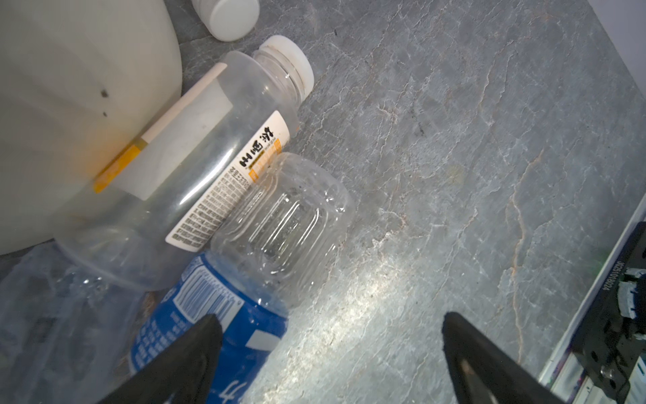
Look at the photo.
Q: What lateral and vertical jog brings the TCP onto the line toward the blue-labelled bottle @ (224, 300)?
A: Left: 0.045 m / up: 0.004 m.
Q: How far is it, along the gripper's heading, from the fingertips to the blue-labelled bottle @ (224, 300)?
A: 0.011 m.
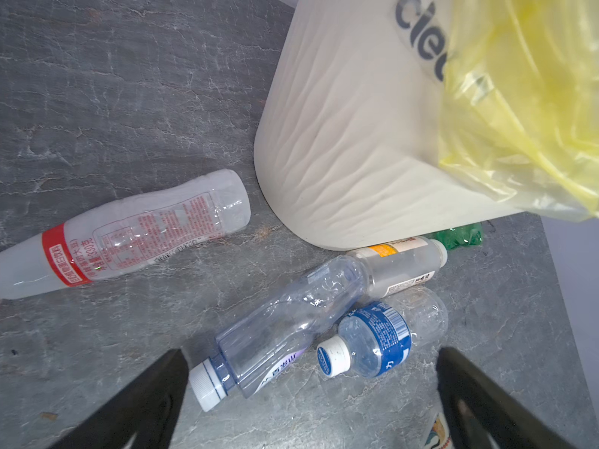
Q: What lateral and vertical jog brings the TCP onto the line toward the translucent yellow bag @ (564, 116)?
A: Right: 0.086 m / up: 0.079 m.
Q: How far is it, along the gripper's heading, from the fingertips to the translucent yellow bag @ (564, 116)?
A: 0.026 m.
